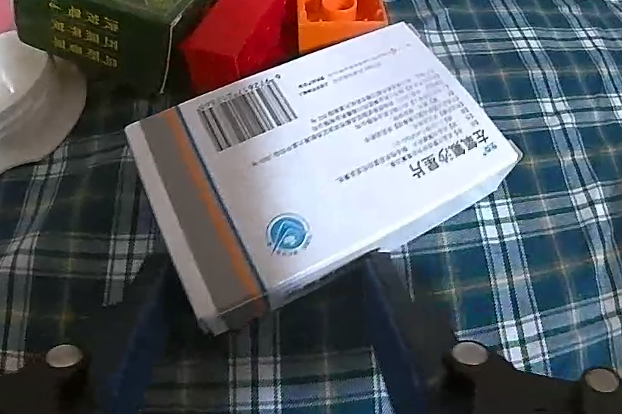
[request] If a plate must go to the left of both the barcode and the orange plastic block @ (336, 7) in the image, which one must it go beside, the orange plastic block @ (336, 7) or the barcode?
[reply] the barcode
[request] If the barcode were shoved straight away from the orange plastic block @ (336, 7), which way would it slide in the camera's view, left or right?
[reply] left
